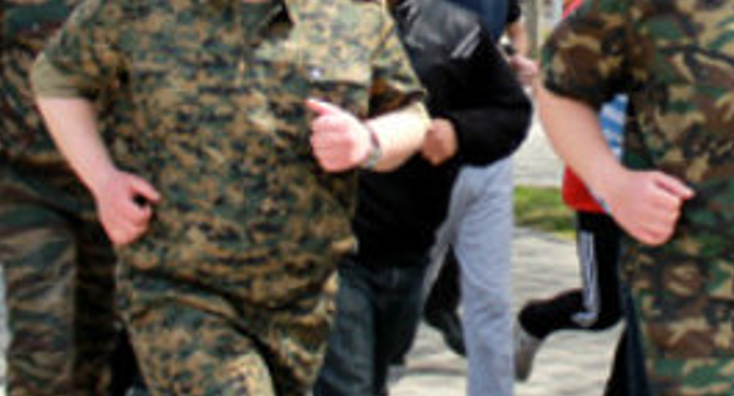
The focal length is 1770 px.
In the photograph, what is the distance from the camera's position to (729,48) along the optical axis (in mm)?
3869

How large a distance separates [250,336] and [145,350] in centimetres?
24

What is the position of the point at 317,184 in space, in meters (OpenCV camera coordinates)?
(-0.12, -0.03, 4.24)

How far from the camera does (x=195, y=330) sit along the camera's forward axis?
413cm

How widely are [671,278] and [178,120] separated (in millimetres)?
1199

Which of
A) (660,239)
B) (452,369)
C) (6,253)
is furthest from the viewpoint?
(452,369)

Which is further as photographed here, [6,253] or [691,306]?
[6,253]

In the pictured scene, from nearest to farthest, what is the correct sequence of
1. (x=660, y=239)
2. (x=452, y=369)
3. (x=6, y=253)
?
(x=660, y=239) < (x=6, y=253) < (x=452, y=369)

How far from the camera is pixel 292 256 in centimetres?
420

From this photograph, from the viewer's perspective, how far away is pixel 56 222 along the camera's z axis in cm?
533

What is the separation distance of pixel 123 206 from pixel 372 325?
3.72ft

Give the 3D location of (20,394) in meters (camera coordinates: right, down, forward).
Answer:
(-0.98, 0.56, 5.20)

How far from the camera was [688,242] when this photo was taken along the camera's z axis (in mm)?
3915

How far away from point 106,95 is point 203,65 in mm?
379

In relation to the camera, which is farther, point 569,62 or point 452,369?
point 452,369

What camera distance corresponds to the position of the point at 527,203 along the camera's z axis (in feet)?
44.6

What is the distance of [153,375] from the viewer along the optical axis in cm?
419

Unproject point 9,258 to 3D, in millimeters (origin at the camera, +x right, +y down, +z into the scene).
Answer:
(-1034, 174, 5306)

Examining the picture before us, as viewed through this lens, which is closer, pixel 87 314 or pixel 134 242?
pixel 134 242

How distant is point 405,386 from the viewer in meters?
7.93

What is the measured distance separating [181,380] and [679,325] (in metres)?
1.13

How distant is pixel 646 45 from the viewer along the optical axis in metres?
3.97

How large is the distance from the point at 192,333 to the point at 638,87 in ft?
3.84
